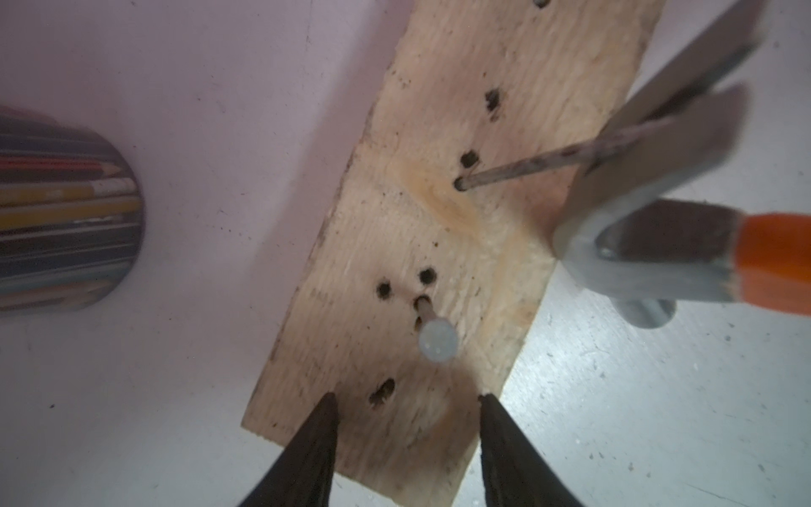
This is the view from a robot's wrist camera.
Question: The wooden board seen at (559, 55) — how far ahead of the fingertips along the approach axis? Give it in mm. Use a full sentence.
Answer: Along where the gripper points, the separation between its tips and the wooden board is 49 mm.

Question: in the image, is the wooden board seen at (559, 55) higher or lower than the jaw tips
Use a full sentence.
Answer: In the image, the wooden board seen at (559, 55) appears higher than the jaw tips.

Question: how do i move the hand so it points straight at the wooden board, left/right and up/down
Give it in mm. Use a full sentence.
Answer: You point straight at the wooden board after moving 51 mm to the right and 99 mm up.

